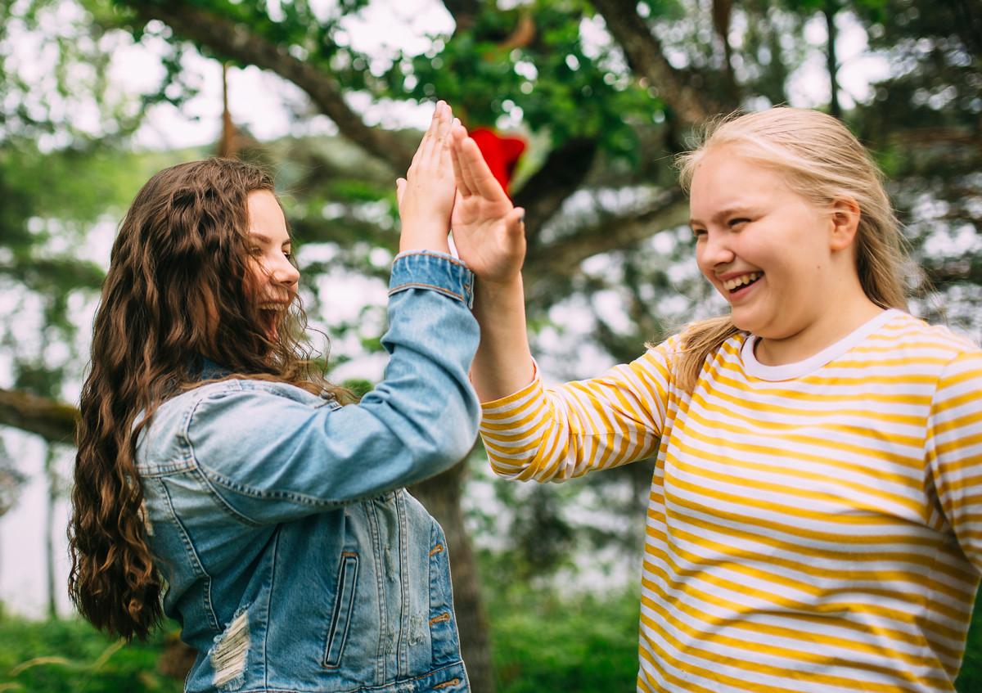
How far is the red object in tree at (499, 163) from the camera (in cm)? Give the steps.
Opposite edges: (470, 131), (508, 195)
Physical size ~ 21.3 cm
Size in pixels = sqrt((508 - 470)**2 + (195 - 131)**2) = 74 px
Focal length ~ 830 px
Depth = focal length * physical size / size in pixels = 830 * 21.3 / 74 = 238.9 cm
